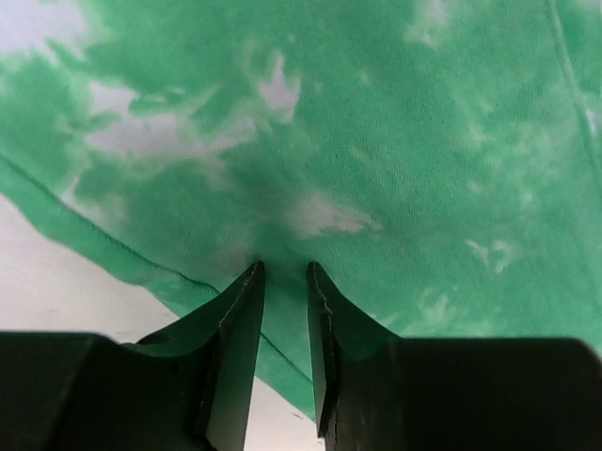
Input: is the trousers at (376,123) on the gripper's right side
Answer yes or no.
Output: yes
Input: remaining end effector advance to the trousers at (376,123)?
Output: 30 mm
